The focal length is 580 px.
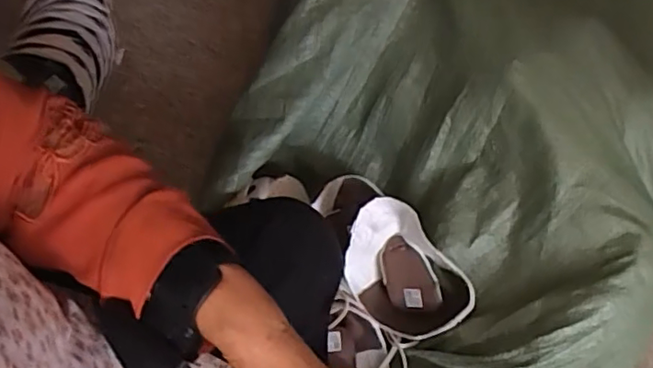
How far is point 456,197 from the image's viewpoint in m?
0.821

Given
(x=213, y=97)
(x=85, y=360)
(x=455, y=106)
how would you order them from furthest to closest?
(x=213, y=97) > (x=455, y=106) > (x=85, y=360)

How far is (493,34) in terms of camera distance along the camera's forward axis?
83.8cm

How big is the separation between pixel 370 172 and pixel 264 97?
0.211 m

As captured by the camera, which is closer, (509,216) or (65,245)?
(65,245)

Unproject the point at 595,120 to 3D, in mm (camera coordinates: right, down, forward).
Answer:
(342, -80, 741)

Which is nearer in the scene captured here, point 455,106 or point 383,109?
point 455,106

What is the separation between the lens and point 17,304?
0.270 metres

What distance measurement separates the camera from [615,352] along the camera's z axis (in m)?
0.709

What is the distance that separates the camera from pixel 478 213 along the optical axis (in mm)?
833

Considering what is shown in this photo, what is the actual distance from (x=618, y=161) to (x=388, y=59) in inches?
13.97

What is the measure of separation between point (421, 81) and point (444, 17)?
97mm

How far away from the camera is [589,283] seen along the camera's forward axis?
72.0cm

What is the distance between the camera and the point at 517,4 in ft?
2.722

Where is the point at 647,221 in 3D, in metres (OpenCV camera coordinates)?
(0.395, 0.046, 0.718)

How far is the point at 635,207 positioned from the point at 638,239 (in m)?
0.040

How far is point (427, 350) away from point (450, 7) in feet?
1.598

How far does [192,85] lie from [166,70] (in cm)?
6.9

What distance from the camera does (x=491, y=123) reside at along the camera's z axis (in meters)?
0.812

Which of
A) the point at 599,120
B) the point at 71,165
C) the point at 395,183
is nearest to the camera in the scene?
the point at 71,165

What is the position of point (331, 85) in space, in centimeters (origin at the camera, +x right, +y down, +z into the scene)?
(0.8, -15.5, 91.4)

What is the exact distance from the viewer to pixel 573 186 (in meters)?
0.753

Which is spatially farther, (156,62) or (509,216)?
(156,62)
